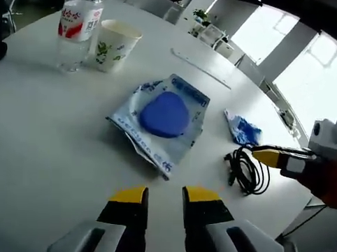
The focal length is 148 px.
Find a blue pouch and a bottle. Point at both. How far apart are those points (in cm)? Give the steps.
Blue pouch: at (162, 115), depth ≈ 22.8 cm
Bottle: at (80, 21), depth ≈ 12.7 cm
Difference in the image plane ≈ 15.3 cm
Depth difference = 22.8 − 12.7 = 10.1 cm
Distance = √(difference in the image plane² + depth difference²) = √(15.3² + 10.1²) = 18.3 cm
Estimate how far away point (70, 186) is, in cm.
11.5
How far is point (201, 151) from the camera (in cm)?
24.4
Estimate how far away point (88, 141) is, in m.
0.154
